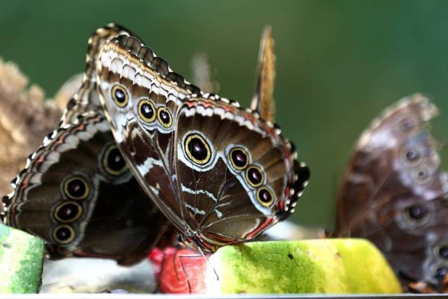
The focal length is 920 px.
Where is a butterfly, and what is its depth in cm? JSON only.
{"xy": [84, 183], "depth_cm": 31.4}
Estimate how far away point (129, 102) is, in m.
0.289
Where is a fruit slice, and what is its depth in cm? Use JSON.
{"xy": [282, 270], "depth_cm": 28.3}
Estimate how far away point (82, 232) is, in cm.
31.7
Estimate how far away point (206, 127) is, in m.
0.286
